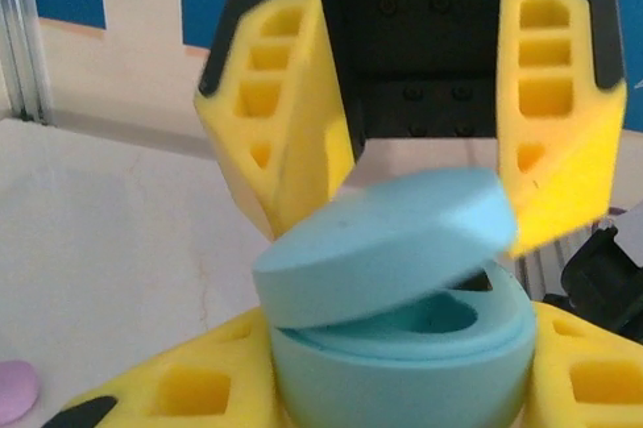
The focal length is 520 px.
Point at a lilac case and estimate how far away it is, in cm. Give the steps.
Pixel: (3, 394)
Edge pixels: (7, 361), (7, 423)
Size in pixels = 423 - 361 = 62 px
Actual size: about 4.2 cm
Distance from the camera = focal length * actual size / size in pixels = 520 * 4.2 / 62 = 35.2 cm
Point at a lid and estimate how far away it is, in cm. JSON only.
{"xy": [386, 240], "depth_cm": 6.3}
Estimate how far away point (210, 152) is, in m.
0.764
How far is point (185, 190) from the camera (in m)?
0.632
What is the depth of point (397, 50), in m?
0.160
